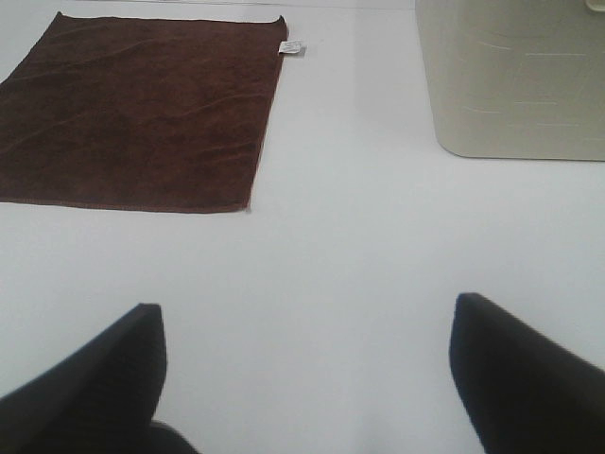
Input: the depth at the spot at pixel (226, 235) (inches)? Answer in JSON.
Output: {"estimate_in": 16.9}
Input: the depth at the spot at pixel (157, 24) (inches)? Answer in JSON.
Output: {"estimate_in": 25.4}
Input: the depth at the spot at pixel (281, 269) (inches)? Answer in JSON.
Output: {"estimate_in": 16.0}
